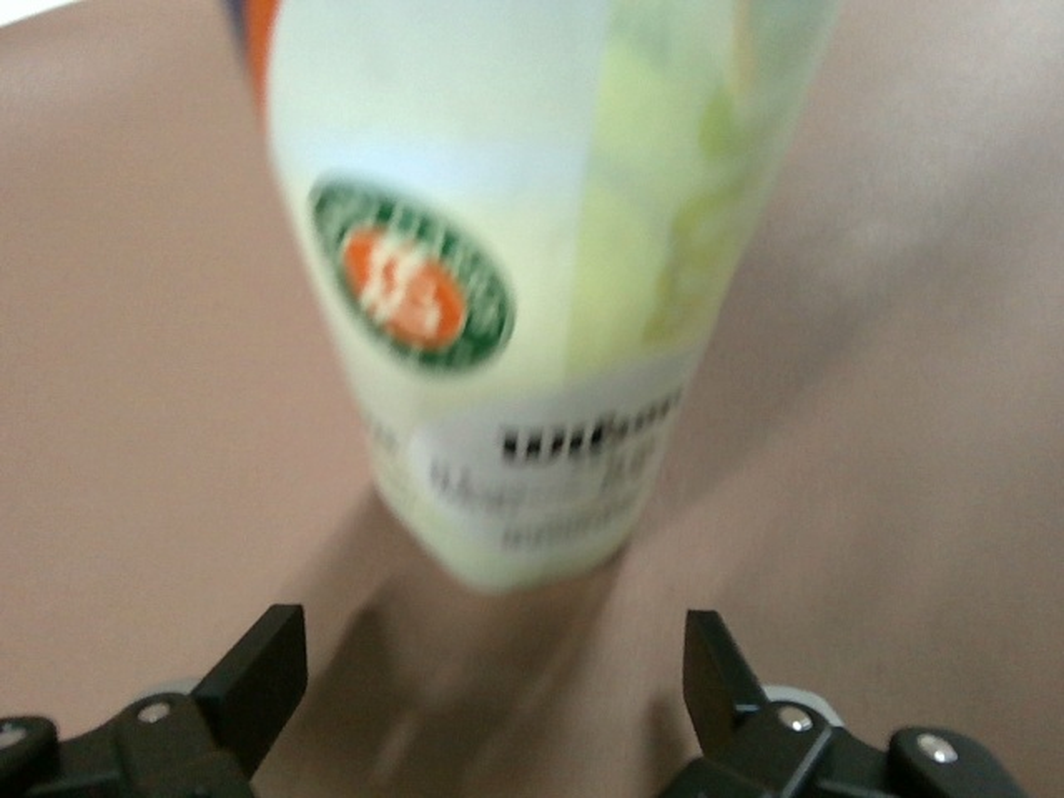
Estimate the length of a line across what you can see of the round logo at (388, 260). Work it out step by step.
Physical size ~ 2.9 cm
Edges: (312, 199), (497, 348)
Size in pixels = sqrt((497 - 312)**2 + (348 - 199)**2) = 238 px
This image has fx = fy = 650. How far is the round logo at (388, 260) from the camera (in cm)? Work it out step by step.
Distance = focal length * physical size / size in pixels = 650 * 2.9 / 238 = 7.9 cm
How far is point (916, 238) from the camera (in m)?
0.265
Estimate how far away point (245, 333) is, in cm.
22.3
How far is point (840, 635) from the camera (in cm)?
17.2
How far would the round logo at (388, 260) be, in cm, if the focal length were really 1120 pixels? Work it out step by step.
Distance = focal length * physical size / size in pixels = 1120 * 2.9 / 238 = 13.6 cm
